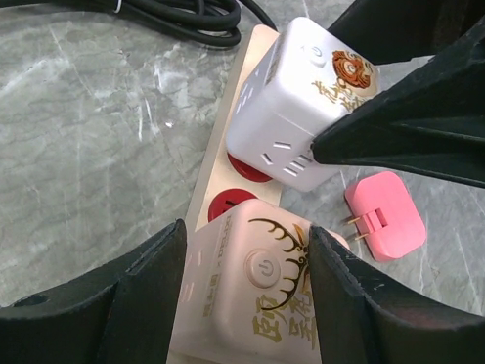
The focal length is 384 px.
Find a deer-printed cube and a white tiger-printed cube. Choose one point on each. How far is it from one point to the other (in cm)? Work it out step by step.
Deer-printed cube: pixel (263, 288), depth ≈ 13.4 cm
White tiger-printed cube: pixel (297, 112), depth ≈ 16.0 cm
Difference across the image ≈ 6.8 cm
Depth difference = 16.0 − 13.4 = 2.6 cm
Distance = √(difference across the image² + depth difference²) = √(6.8² + 2.6²) = 7.3 cm
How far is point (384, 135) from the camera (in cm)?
15.4
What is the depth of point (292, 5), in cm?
35.9
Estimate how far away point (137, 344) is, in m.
0.095
